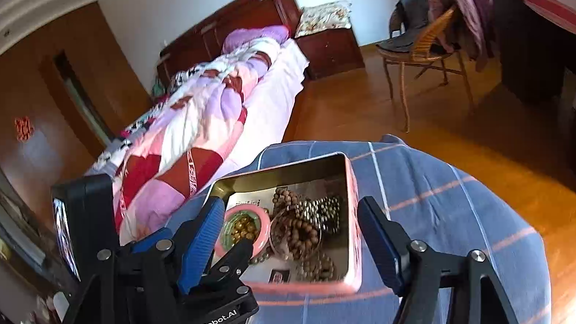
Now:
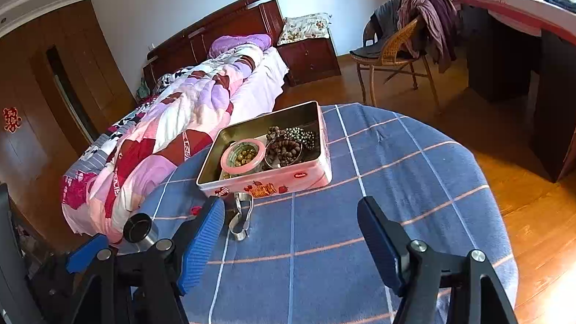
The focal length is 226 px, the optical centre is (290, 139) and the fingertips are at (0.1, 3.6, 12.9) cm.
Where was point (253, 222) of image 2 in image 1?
out of view
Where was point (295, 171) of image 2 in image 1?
[309, 287]
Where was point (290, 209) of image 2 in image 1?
[301, 322]
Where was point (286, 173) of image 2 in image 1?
[296, 287]
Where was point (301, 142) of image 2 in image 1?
[321, 228]
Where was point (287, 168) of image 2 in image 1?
[298, 284]
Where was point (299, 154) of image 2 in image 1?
[317, 246]
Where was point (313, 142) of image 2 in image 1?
[338, 216]
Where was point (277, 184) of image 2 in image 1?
[284, 291]
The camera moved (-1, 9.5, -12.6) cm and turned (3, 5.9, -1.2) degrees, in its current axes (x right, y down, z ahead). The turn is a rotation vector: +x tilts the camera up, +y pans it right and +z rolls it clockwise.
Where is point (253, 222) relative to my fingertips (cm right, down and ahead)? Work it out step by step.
In image 1: out of view, so can't triangulate
Depth ≈ 28.5 cm
Right of the camera ≈ -4.9 cm
Down from the camera ≈ 11.0 cm
Offset = (right, down, depth) − fingertips = (-4.9, 11.0, 28.5) − (0.1, 3.6, 12.9) = (-5.0, 7.4, 15.6) cm
Is that point where the fingertips would close? no
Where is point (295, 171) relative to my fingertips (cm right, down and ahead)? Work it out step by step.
In image 1: (309, 287)
Lens distortion: too large to triangulate
Depth ≈ 28.2 cm
Right of the camera = (x − centre x) × depth / focal length = (295 − 290) × 28.2 / 226 = 0.6 cm
Down from the camera = (y − centre y) × depth / focal length = (171 − 139) × 28.2 / 226 = 4.0 cm
Offset = (right, down, depth) − fingertips = (0.6, 4.0, 28.2) − (0.1, 3.6, 12.9) = (0.5, 0.4, 15.3) cm
Is that point where the fingertips would close? no
